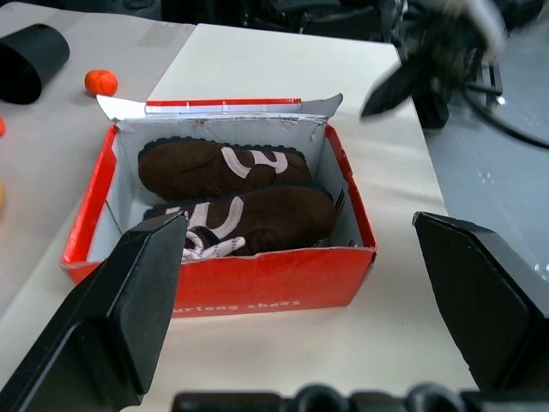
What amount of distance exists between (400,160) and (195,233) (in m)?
0.28

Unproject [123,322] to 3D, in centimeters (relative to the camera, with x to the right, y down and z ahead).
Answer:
(-2.7, 2.1, 6.0)

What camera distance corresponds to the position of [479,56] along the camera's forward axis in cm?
23.1

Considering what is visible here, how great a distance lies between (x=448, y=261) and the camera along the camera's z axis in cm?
8.4

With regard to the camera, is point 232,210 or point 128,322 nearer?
point 128,322

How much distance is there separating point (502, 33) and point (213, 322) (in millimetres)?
292

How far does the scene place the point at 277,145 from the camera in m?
0.33

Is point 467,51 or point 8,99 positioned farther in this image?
point 8,99

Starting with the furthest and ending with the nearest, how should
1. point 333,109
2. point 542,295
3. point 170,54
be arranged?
point 170,54
point 333,109
point 542,295

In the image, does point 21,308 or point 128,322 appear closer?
point 128,322

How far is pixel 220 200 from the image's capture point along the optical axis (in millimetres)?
276

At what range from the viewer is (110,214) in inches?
10.62

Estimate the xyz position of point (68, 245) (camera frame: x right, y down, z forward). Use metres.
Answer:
(-0.129, 0.024, 0.210)

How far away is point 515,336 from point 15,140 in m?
0.50

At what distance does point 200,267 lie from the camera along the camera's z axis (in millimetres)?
214

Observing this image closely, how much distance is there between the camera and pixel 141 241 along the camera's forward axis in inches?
2.92

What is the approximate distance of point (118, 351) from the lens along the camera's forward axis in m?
0.06

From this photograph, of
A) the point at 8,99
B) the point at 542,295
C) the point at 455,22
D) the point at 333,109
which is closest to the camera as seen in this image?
the point at 542,295

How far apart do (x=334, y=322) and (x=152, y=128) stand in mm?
228

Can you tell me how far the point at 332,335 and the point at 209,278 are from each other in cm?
11.0

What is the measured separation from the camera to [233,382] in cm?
23.8

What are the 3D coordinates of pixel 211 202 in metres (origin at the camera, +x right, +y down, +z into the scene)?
(-0.051, -0.004, 0.276)

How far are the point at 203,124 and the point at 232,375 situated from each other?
209 mm
